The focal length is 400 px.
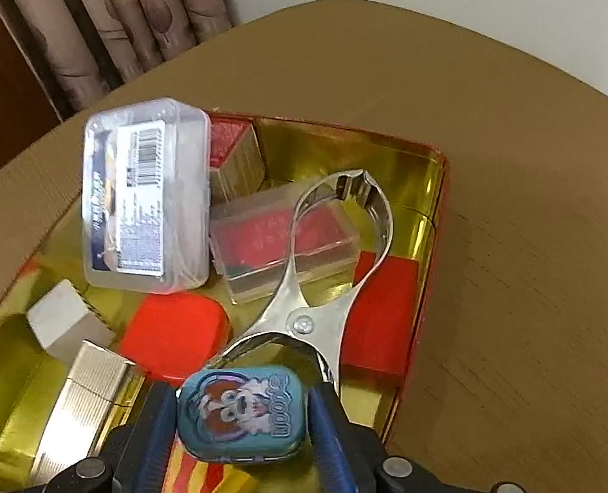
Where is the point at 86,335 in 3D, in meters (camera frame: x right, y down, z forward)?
(-0.105, 0.042, 0.168)

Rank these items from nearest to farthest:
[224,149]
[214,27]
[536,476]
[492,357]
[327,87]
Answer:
[536,476], [492,357], [224,149], [327,87], [214,27]

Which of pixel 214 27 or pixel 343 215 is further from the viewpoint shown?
pixel 214 27

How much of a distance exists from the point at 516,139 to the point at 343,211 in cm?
18.1

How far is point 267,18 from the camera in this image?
0.468 m

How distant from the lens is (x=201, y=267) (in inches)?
7.29

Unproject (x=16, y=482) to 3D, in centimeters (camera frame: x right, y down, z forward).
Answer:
(-14.1, 11.7, 13.3)

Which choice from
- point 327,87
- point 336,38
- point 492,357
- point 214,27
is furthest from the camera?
point 214,27

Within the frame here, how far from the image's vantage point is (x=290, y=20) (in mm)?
454

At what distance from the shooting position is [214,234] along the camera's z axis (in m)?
0.198

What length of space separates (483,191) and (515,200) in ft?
0.074

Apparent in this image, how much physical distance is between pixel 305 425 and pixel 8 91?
3.160 feet

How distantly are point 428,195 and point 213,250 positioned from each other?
11.1 cm

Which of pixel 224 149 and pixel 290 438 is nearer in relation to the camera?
pixel 290 438

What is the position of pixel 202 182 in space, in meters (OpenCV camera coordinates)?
(-0.047, -0.031, 0.182)

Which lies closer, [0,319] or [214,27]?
[0,319]

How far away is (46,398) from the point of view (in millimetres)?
165

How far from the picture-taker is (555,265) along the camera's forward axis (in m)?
0.197

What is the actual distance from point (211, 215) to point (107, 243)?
0.185 ft

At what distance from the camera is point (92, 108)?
0.374 m

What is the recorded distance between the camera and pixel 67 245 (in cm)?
18.4

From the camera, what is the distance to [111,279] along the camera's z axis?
0.587 ft

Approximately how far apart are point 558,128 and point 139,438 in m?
0.360
